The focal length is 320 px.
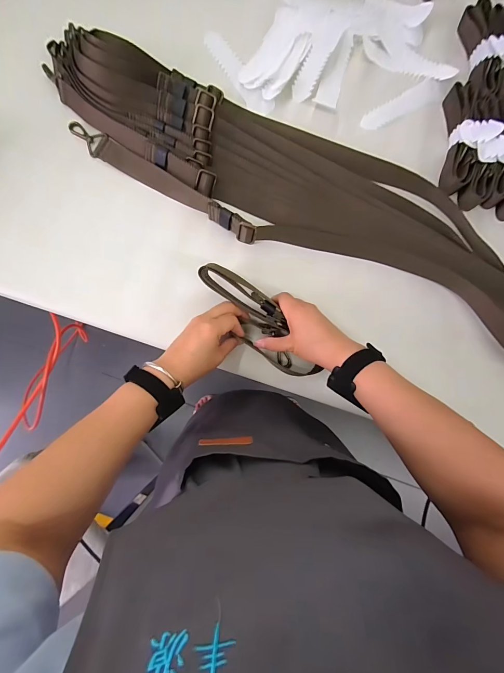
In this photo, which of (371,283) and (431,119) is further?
(431,119)

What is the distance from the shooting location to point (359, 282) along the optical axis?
0.49m

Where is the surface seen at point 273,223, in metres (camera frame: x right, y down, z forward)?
(0.034, -0.184, 0.515)

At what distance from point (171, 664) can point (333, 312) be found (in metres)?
0.45

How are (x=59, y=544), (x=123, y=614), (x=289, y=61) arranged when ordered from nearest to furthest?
(x=123, y=614), (x=59, y=544), (x=289, y=61)

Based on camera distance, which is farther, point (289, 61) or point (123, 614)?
point (289, 61)

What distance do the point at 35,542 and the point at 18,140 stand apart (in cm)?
55.8

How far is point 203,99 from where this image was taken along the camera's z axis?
0.50 m

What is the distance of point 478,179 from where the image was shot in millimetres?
521

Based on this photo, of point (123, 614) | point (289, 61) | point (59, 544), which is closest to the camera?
point (123, 614)

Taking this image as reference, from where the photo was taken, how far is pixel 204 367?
40.7 centimetres

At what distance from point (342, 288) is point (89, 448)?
15.93 inches

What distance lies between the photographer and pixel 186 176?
486 mm

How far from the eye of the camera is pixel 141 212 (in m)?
0.50

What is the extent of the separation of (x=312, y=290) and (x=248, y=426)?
23.9 cm

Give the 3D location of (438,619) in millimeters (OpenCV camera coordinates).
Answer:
(98, 148, 166)

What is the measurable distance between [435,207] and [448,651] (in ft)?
1.85

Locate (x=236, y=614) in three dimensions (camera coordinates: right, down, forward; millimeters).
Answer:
(-8, 138, 157)

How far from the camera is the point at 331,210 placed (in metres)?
0.50

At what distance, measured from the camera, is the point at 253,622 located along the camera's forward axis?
6.10 inches

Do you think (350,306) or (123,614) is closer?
(123,614)

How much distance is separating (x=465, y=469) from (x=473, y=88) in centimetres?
63.9

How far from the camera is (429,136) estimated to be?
56.4 centimetres
